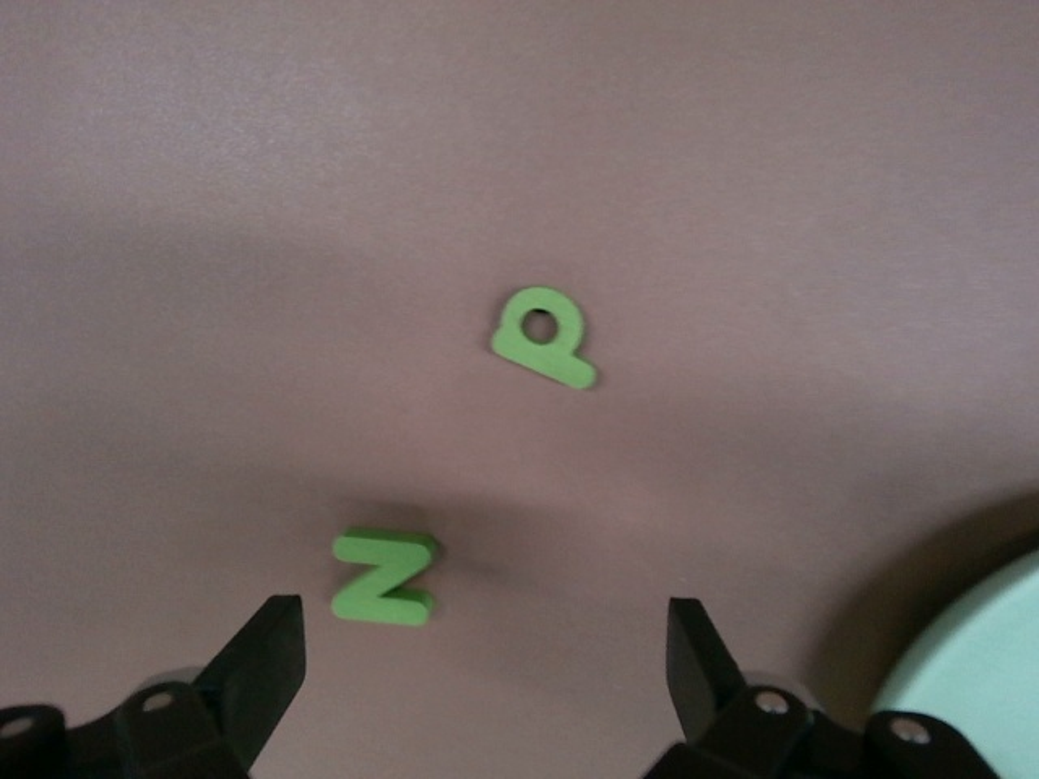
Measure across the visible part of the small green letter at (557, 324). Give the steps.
Physical span ≈ 2.3 cm
Opposite edges: (537, 371), (569, 299)
Span in the image = √((569 − 537)² + (371 − 299)²) = 79 px
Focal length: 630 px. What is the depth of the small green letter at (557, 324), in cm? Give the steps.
Distance = focal length × physical span / span in the image = 630 × 2.3 / 79 = 18.3 cm
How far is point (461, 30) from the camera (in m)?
0.178
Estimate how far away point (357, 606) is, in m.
0.205
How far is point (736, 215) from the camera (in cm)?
18.6
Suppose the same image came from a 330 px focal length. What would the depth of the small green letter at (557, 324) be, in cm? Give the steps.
Distance = focal length × physical span / span in the image = 330 × 2.3 / 79 = 9.6 cm
